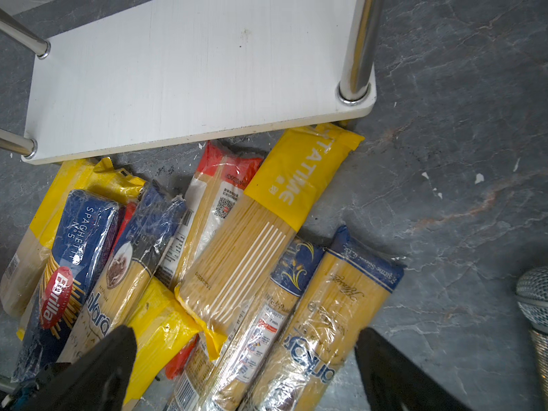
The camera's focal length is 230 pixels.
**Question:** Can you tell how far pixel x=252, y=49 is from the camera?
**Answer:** I'd say 265 mm.

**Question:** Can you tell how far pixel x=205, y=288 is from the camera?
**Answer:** I'd say 238 mm.

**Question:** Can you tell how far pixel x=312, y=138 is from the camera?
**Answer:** I'd say 269 mm.

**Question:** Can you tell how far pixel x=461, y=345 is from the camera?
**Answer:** I'd say 252 mm.

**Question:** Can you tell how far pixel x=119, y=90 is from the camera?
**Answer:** I'd say 293 mm.

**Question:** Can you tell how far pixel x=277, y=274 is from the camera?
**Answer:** I'd say 258 mm.

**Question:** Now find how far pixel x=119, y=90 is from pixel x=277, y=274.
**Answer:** Around 312 mm.

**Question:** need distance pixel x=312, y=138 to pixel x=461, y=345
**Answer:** That's roughly 244 mm.

